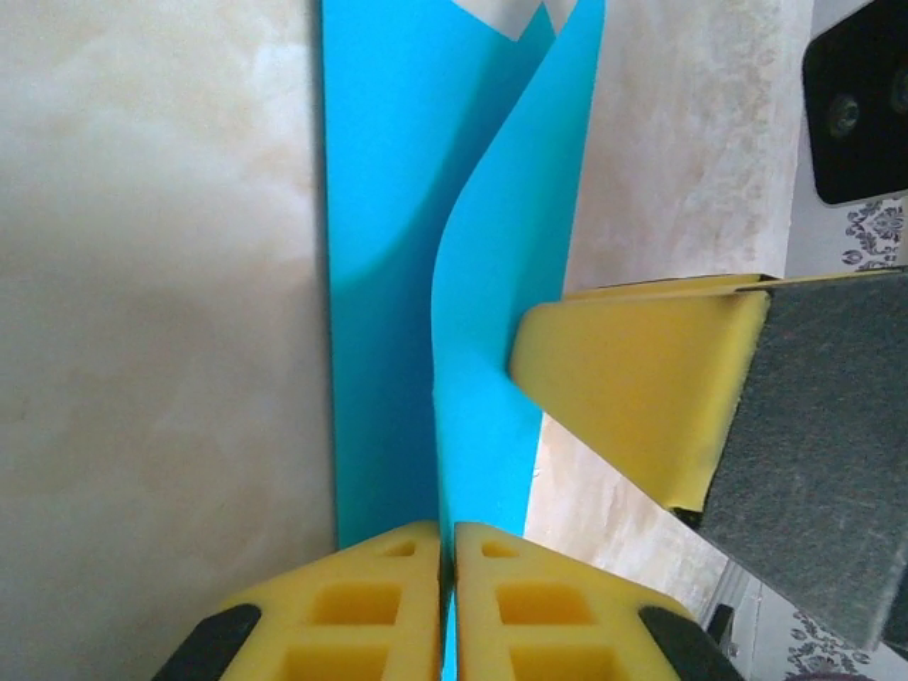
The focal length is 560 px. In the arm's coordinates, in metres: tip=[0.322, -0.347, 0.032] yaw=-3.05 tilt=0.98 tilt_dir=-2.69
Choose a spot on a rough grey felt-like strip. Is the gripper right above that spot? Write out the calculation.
Rough grey felt-like strip: at (809, 493)
Going straight down, the gripper lands at: (394, 527)
Error right in the image ≈ 0.019 m
Error up in the image ≈ 0.015 m
Image right, in the arm's axes = (cos(yaw), sin(yaw)) = (cos(-3.05), sin(-3.05)) = (-0.996, -0.091)
Image up, in the arm's axes = (-sin(yaw), cos(yaw)) = (0.091, -0.996)
Move = error right × image right + error up × image up = 0.019 × (-0.996, -0.091) + 0.015 × (0.091, -0.996) = (-0.018, -0.017) m
Target = tip + move = (0.322, -0.347) + (-0.018, -0.017) = (0.304, -0.364) m
Length of the move = √((-0.018)² + (-0.017)²) = 0.025 m
Lined up (within 0.02 m)? 0.025 ≥ 0.02, so no
